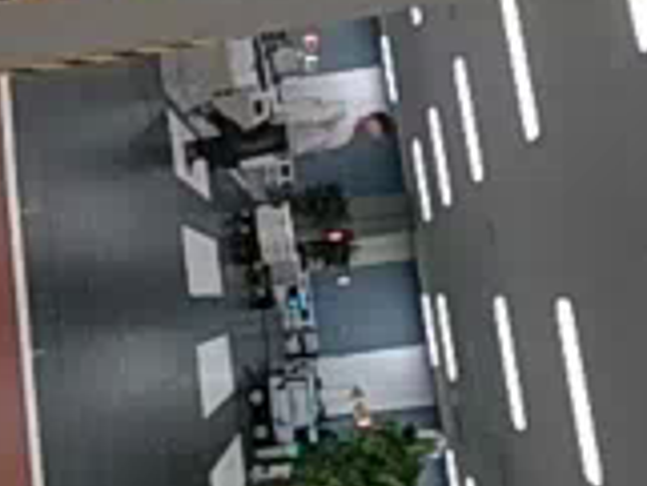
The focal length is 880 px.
[request] For the spot at pixel 375,58 and the spot at pixel 552,94, which is farther from the camera?
[reply] the spot at pixel 375,58
[request] Work out how far the spot at pixel 556,367 is from the camera's viewpoint. (in m)
[reply] 7.18 m
[request] Nearer to camera: the spot at pixel 231,423, or the spot at pixel 78,190?
[reply] the spot at pixel 78,190
[request] Is the spot at pixel 170,118 set back farther from the camera than the spot at pixel 628,303?
[reply] yep
[request] Report the point-to-point distance between the spot at pixel 552,94 and the spot at pixel 170,118. (in m)
[reply] 2.90 m
